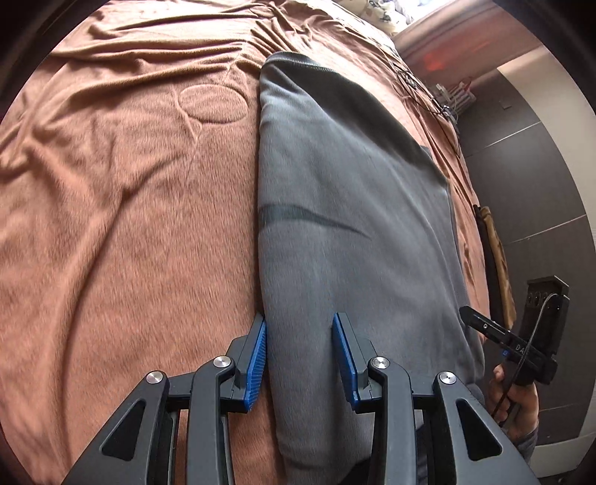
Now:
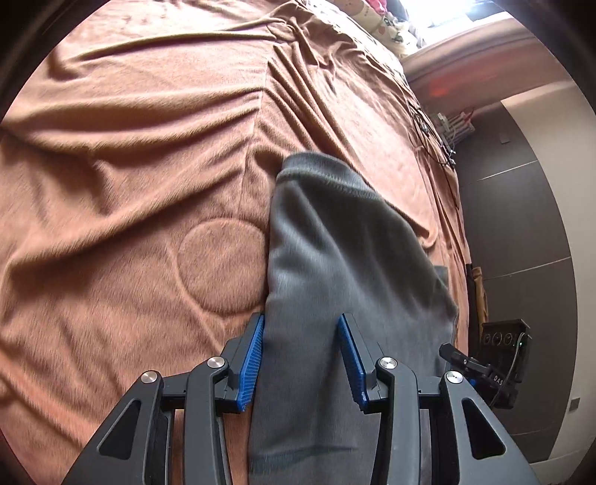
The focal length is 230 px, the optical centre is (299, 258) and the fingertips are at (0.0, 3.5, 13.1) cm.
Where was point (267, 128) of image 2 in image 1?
[248, 56]
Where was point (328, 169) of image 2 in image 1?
[303, 60]
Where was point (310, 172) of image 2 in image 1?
[289, 60]
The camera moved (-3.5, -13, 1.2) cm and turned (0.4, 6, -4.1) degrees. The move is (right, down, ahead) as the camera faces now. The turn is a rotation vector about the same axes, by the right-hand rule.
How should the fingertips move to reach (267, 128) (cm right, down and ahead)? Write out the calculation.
In image 1: (248, 56)
Lens distortion: too large to triangulate
Depth: about 16.3 cm
Right of the camera: about -2.6 cm
Down from the camera: about -10.5 cm
Offset = (right, down, depth) - fingertips = (-2.6, -10.5, 16.3) - (0.0, 3.5, 13.1) = (-2.6, -14.0, 3.2) cm
Between the fingers? no
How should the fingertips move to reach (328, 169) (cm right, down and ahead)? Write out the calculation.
In image 1: (303, 60)
Lens distortion: too large to triangulate
Depth: about 15.6 cm
Right of the camera: about 2.1 cm
Down from the camera: about -6.4 cm
Offset = (right, down, depth) - fingertips = (2.1, -6.4, 15.6) - (0.0, 3.5, 13.1) = (2.1, -9.9, 2.5) cm
Between the fingers? no
